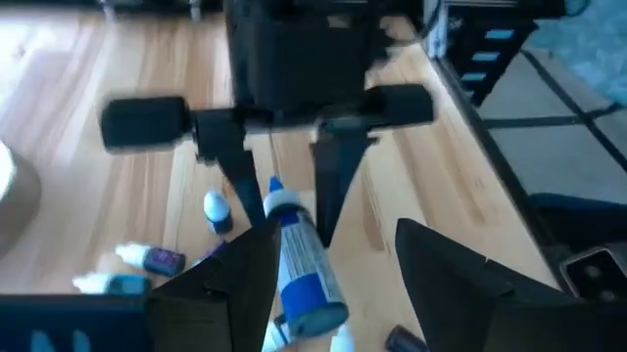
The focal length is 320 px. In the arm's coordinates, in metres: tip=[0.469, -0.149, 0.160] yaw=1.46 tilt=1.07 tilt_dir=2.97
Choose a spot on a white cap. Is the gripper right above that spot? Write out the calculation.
White cap: at (131, 250)
Going straight down, the gripper lands at: (321, 308)
Offset right in the picture ≈ -0.132 m
Offset up in the picture ≈ 0.054 m
Picture right, in the arm's axes = (cos(yaw), sin(yaw)) = (cos(1.46), sin(1.46)) = (0.111, 0.994)
Picture up, in the arm's axes = (-sin(yaw), cos(yaw)) = (-0.994, 0.111)
Move = offset right × picture right + offset up × picture up = -0.132 × (0.111, 0.994) + 0.054 × (-0.994, 0.111) = (-0.068, -0.125) m
New position = tip + move = (0.469, -0.149) + (-0.068, -0.125) = (0.401, -0.274) m
Distance to move = √((-0.068)² + (-0.125)²) = 0.142 m
Lined up (within 0.02 m)? 0.142 ≥ 0.02, so no
